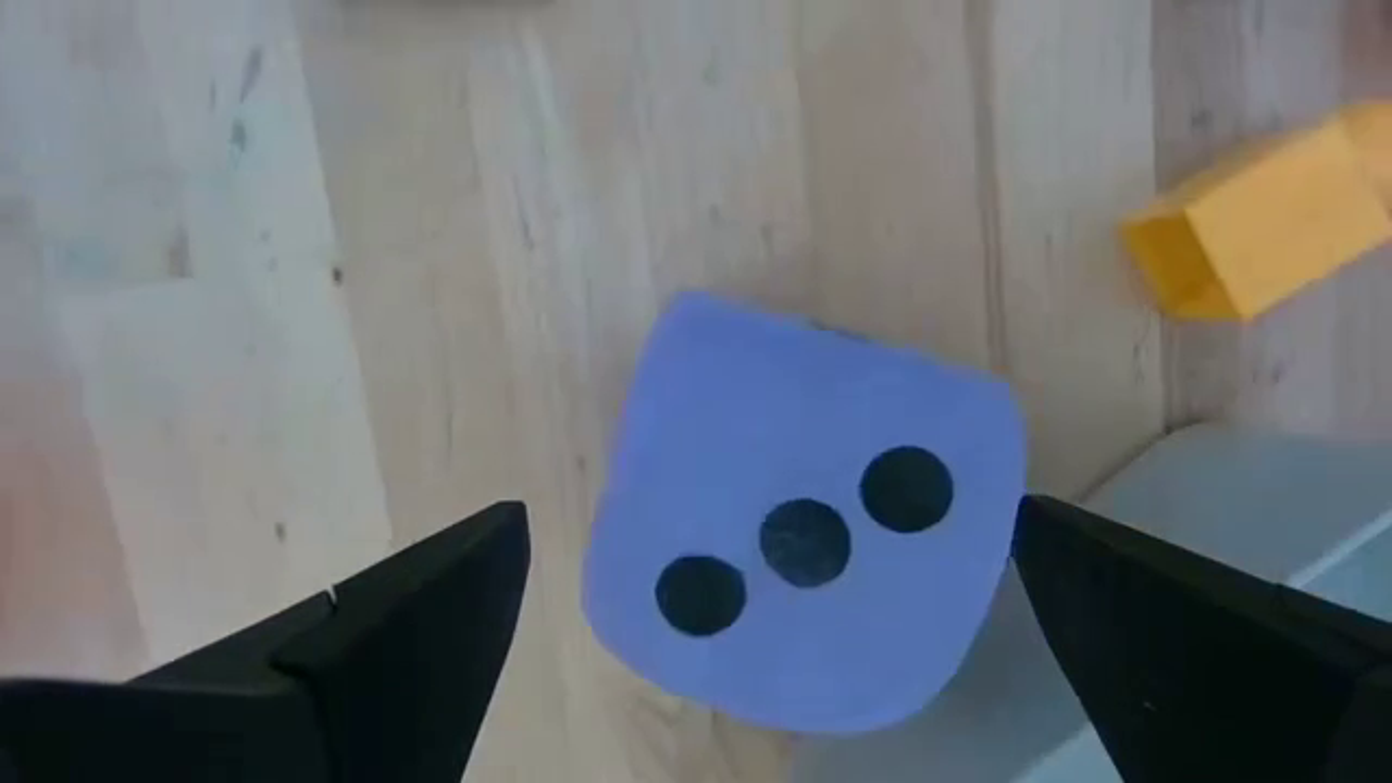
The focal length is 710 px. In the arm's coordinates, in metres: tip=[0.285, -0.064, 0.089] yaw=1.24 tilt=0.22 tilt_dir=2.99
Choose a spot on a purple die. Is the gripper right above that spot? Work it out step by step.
Purple die: pixel (803, 540)
Spot straight below the gripper: (761, 489)
Gap right in the picture ~ 0.008 m
Gap up in the picture ~ -0.010 m
Picture right, in the arm's axes = (cos(yaw), sin(yaw)) = (cos(1.24), sin(1.24)) = (0.325, 0.946)
Picture up, in the arm's axes = (-sin(yaw), cos(yaw)) = (-0.946, 0.325)
Move = gap right * picture right + gap up * picture up = 0.008 * (0.325, 0.946) + (-0.010) * (-0.946, 0.325) = (0.012, 0.004) m
New position = tip + move = (0.285, -0.064) + (0.012, 0.004) = (0.297, -0.060) m
Length of the move = sqrt(0.012**2 + 0.004**2) = 0.013 m
Lined up (within 0.02 m)? 0.013 < 0.02, so yes
